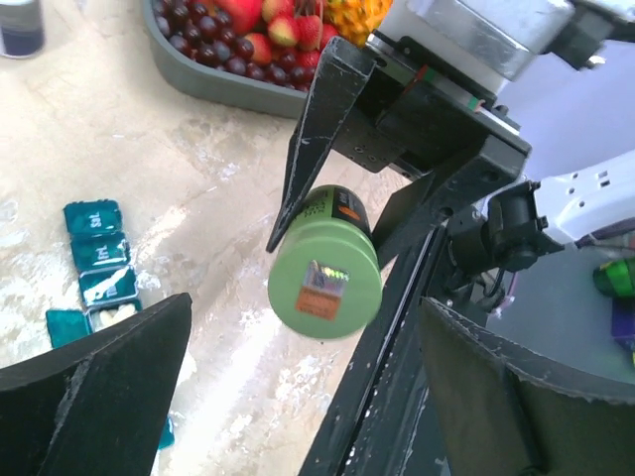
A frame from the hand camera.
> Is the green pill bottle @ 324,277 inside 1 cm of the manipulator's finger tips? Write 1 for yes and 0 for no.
0
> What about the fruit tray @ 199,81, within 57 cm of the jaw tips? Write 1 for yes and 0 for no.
1
